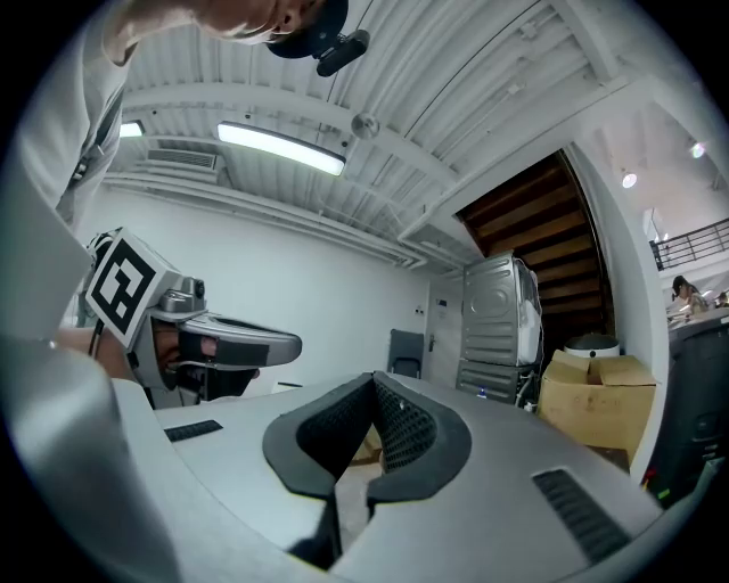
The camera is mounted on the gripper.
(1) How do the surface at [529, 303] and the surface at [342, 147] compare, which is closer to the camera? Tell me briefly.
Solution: The surface at [529, 303] sits closer.
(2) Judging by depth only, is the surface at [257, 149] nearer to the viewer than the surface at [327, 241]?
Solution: Yes.
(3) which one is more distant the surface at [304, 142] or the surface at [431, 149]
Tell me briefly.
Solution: The surface at [431, 149] is further away.
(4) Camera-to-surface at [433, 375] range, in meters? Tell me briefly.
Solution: 2.81 metres, roughly.
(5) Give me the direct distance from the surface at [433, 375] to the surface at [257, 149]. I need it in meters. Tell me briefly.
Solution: About 3.85 metres apart.
